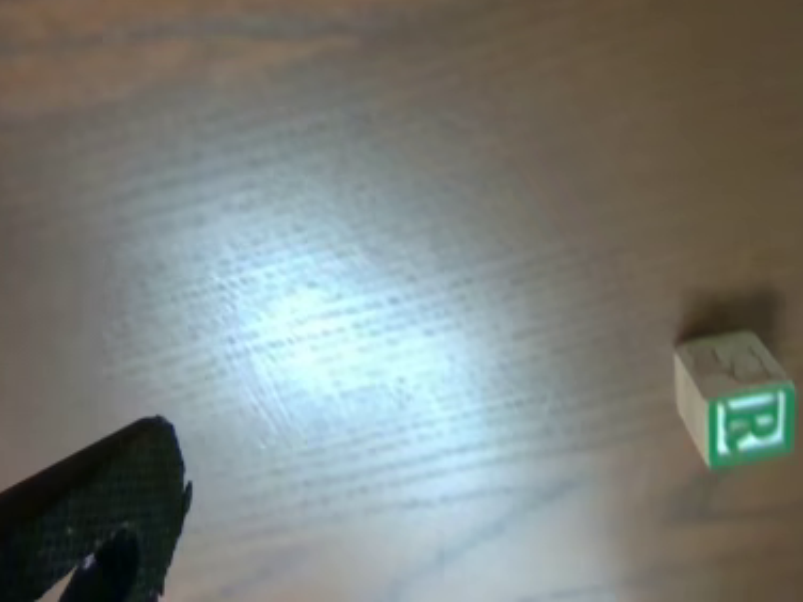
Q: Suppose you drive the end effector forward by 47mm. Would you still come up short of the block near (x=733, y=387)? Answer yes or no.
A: Yes
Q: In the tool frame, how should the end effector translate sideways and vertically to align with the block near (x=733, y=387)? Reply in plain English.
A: Shift 73mm right and 74mm down.
